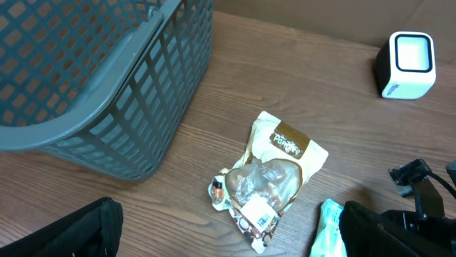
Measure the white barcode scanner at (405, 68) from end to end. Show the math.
Actual size ≈ 14.1 cm
Edges: (405, 31), (405, 98)
Size in the image = 98 − 31 = 67 px
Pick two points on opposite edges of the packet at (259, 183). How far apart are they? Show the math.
Actual size ≈ 20.8 cm
Edges: (234, 221), (296, 130)
Size in the image = √((296 − 234)² + (221 − 130)²) = 110 px
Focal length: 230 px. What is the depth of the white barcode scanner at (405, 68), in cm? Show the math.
Distance from the camera = focal length × actual size / size in the image = 230 × 14.1 / 67 = 48.4 cm
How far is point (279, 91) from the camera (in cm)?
53.0
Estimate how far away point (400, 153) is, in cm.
45.5
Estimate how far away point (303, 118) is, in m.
0.49
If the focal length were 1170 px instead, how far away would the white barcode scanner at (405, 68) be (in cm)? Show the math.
Distance from the camera = focal length × actual size / size in the image = 1170 × 14.1 / 67 = 246.2 cm
